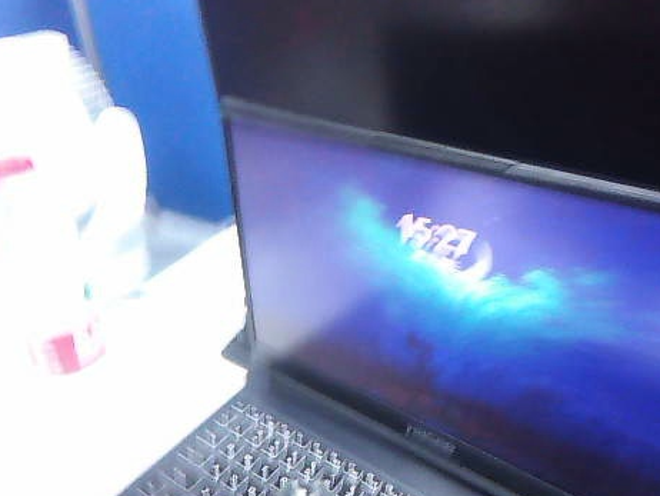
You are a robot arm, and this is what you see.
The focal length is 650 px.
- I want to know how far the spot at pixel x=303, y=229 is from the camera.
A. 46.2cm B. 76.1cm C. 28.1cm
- A
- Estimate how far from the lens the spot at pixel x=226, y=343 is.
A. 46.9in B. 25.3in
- B
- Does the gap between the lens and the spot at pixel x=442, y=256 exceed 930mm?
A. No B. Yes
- A
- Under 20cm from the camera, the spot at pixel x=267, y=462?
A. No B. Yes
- A
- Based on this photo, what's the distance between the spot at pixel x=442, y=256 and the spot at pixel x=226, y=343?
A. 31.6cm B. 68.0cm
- A
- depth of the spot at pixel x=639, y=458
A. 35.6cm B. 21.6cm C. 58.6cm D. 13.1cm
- A
